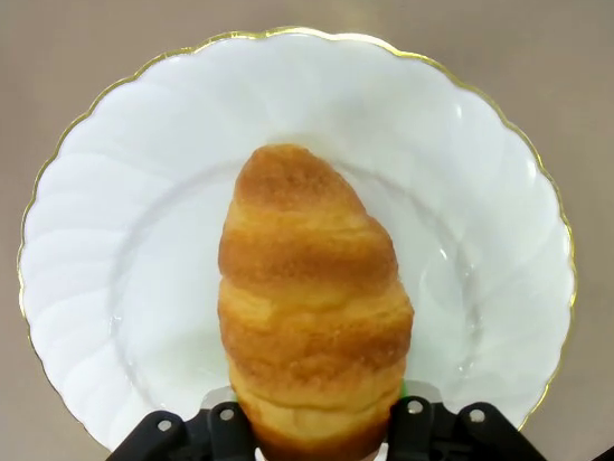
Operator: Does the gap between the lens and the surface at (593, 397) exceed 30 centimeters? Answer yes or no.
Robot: no
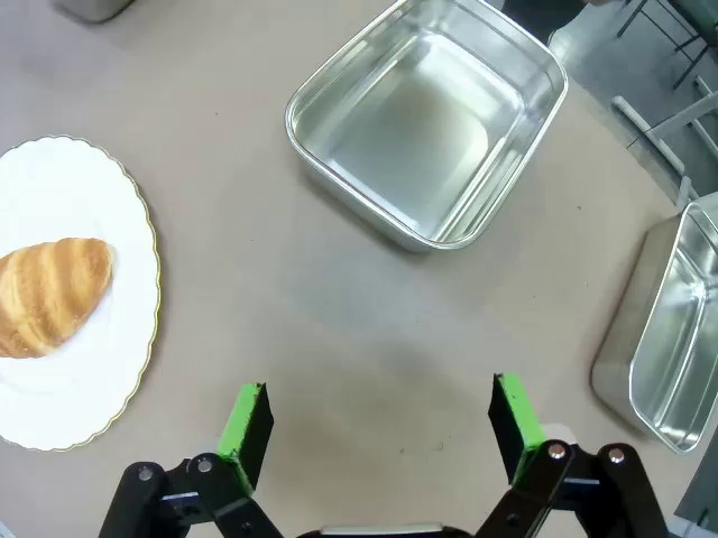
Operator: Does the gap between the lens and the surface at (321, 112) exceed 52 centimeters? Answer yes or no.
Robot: no
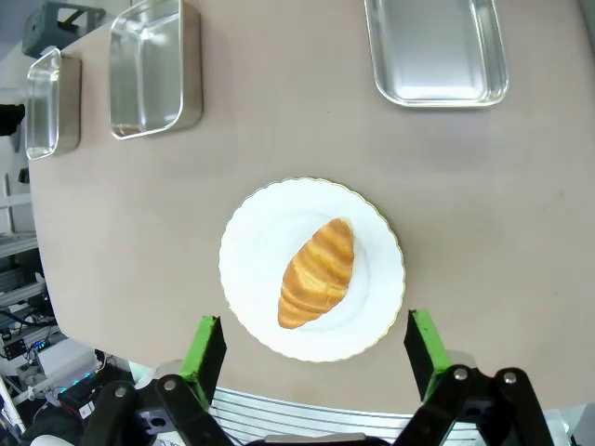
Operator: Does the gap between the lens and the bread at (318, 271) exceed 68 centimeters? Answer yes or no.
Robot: no
